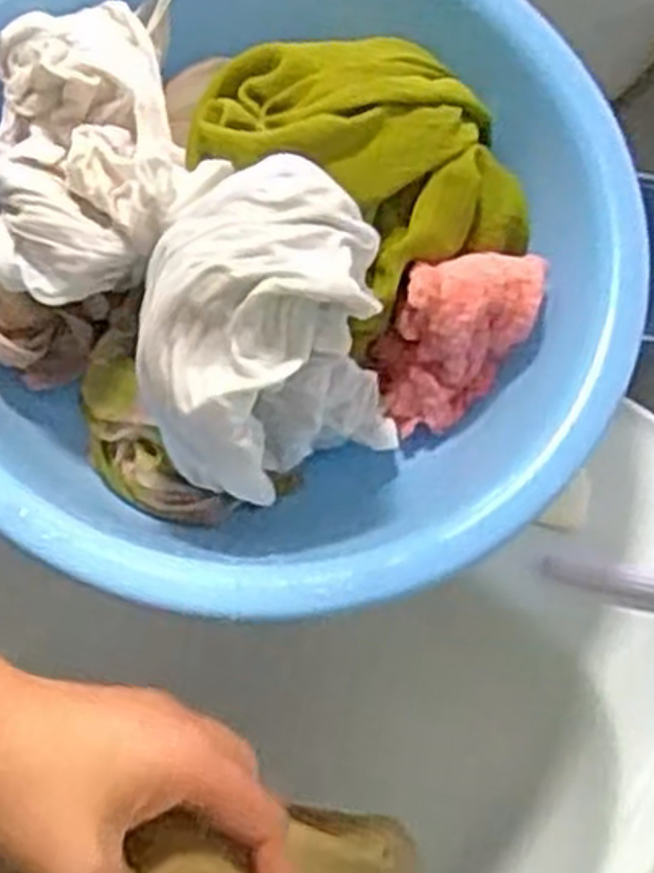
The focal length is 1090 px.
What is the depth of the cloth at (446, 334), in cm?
52.0
